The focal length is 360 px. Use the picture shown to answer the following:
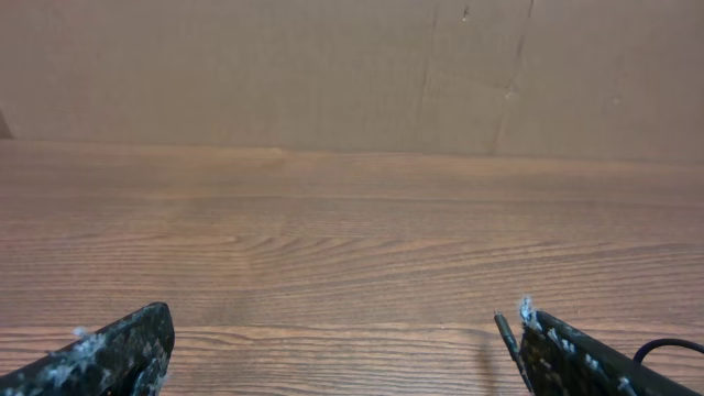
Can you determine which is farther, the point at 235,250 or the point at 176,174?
the point at 176,174

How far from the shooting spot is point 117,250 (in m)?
0.364

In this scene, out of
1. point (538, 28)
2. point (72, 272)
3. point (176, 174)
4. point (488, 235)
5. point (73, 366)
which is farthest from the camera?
point (538, 28)

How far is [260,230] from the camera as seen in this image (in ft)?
1.339

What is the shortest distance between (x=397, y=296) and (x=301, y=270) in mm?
97

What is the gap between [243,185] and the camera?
49.5 cm

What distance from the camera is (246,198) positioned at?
1.529 ft

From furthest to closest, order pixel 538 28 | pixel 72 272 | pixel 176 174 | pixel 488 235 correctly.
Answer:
1. pixel 538 28
2. pixel 176 174
3. pixel 488 235
4. pixel 72 272

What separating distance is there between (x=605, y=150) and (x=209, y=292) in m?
0.702

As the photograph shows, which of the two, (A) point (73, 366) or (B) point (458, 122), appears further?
(B) point (458, 122)

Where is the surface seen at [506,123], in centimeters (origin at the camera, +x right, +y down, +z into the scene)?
(26.6, -13.0, 61.8)

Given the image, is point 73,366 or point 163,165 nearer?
point 73,366

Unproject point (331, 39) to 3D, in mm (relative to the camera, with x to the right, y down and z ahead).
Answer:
(-32, -240, 537)

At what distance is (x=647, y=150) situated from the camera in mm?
657

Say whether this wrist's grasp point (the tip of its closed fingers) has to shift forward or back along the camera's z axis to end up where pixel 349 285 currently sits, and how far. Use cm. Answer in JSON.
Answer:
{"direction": "forward", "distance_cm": 24.6}

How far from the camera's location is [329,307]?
315mm

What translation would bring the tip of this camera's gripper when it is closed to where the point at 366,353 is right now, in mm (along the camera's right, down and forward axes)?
(12, 87, 183)

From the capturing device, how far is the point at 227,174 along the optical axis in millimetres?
521

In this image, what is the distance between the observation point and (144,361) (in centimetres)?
8.2

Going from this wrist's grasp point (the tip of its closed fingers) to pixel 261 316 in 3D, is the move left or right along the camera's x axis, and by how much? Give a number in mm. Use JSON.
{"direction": "left", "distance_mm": 77}

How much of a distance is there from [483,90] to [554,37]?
129 millimetres

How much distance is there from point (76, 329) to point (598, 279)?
0.482 metres

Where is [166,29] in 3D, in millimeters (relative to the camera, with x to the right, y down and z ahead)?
(-272, -247, 517)

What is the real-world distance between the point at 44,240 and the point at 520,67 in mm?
676

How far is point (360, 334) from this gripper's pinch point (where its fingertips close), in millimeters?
212

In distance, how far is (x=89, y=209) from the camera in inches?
16.64

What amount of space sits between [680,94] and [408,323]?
664 mm
